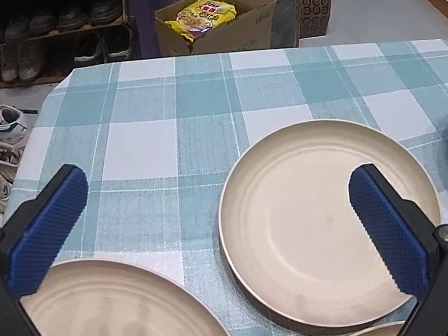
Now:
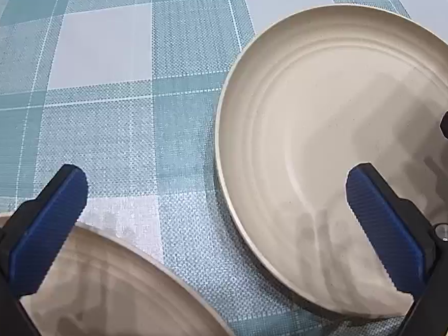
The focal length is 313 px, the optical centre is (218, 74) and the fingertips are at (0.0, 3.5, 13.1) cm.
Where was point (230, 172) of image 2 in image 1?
[228, 236]
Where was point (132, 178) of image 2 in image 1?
[165, 240]
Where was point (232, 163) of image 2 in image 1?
[230, 231]
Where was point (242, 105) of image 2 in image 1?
[239, 192]
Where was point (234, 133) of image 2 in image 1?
[232, 211]
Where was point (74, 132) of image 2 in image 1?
[124, 210]
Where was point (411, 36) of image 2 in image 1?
[369, 139]
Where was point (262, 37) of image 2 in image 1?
[254, 146]
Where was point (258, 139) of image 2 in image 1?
[248, 216]
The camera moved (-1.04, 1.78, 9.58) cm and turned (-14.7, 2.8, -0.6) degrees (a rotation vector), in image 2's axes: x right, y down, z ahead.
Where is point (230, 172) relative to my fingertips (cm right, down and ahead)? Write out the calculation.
In image 1: (228, 236)
Lens distortion: too large to triangulate
Depth ≈ 14.7 cm
Right of the camera ≈ 0.6 cm
Down from the camera ≈ 4.8 cm
From the fingertips = (right, down, depth) - fingertips = (0.6, 4.8, 14.7) - (0.0, 3.5, 13.1) = (0.6, 1.3, 1.6) cm
Is that point where the fingertips would close? maybe
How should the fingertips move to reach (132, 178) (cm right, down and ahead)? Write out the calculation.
In image 1: (165, 240)
Lens distortion: too large to triangulate
Depth ≈ 15.9 cm
Right of the camera ≈ -4.7 cm
Down from the camera ≈ 5.6 cm
From the fingertips = (right, down, depth) - fingertips = (-4.7, 5.6, 15.9) - (0.0, 3.5, 13.1) = (-4.7, 2.1, 2.8) cm
Is that point where the fingertips would close? no
